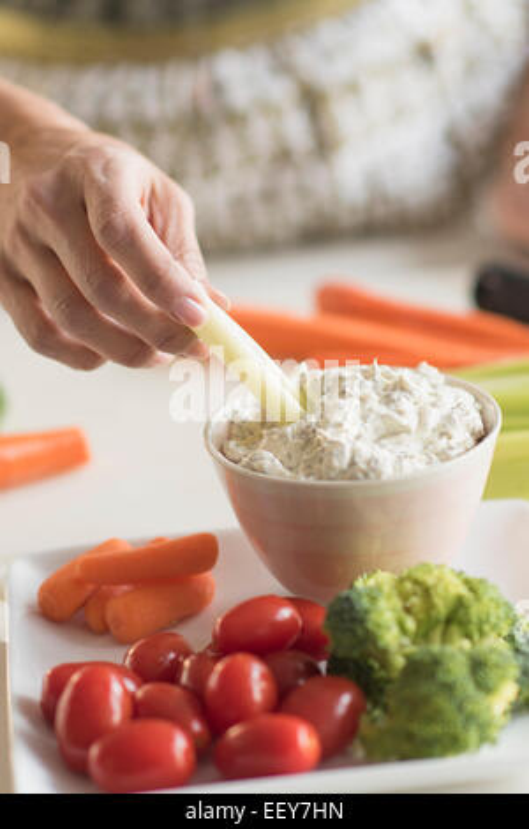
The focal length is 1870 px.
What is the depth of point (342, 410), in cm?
69.2
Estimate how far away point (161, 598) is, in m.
0.71
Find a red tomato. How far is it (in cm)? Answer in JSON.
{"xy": [268, 746], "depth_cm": 58.8}
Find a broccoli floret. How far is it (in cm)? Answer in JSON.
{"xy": [409, 621], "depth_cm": 62.8}
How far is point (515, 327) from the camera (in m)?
1.01
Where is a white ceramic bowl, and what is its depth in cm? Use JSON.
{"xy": [357, 515], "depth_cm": 67.3}
